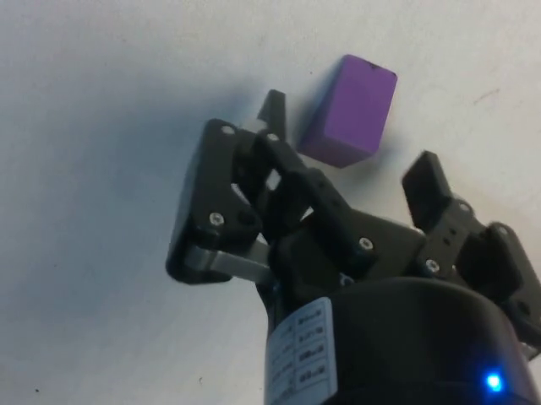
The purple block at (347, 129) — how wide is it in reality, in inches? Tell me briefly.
Something like 1.3 inches.

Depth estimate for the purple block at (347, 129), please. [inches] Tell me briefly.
Estimated at 9.6 inches.

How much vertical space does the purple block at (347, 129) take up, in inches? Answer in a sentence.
I'd say 1.2 inches.

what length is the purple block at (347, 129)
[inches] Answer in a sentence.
I'd put the purple block at (347, 129) at 2.2 inches.

